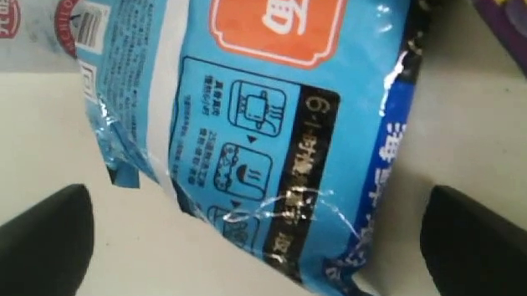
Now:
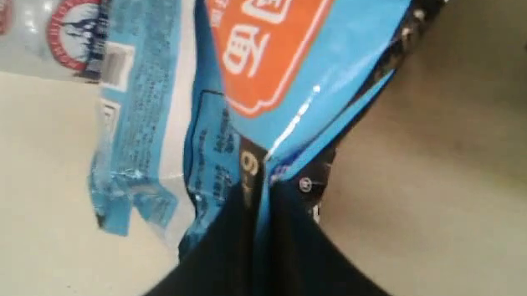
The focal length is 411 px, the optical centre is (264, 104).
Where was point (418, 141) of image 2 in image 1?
hidden
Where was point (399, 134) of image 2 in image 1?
hidden
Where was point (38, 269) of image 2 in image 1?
hidden
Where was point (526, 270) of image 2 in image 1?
[462, 149]
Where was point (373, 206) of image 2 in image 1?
hidden
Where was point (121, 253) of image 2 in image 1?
[141, 205]
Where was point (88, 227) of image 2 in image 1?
[112, 188]
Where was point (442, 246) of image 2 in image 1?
hidden
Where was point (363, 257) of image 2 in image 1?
hidden
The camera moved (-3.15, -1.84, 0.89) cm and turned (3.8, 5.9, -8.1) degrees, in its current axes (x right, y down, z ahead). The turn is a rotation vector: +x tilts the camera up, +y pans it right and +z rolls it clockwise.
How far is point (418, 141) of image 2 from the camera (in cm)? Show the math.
Same point in image 1: hidden, so can't triangulate
Depth ≈ 13.8 cm
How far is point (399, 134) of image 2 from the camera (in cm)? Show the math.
Same point in image 1: hidden, so can't triangulate
Depth ≈ 14.3 cm
